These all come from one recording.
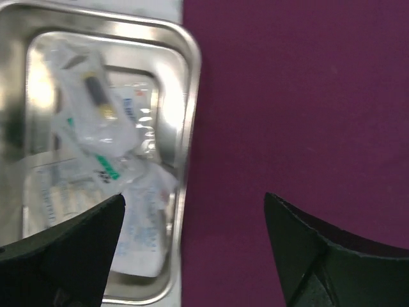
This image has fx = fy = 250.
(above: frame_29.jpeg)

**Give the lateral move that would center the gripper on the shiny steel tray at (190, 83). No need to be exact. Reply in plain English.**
Best guess: 5 millimeters left.

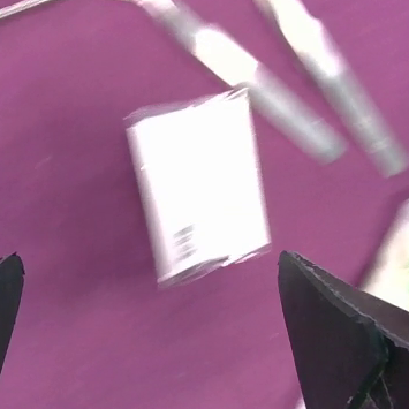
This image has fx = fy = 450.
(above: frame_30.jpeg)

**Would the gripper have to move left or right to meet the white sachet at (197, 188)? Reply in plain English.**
From what I can see, right.

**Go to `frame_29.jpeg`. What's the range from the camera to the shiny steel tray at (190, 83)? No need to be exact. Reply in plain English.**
About 196 millimeters from the camera.

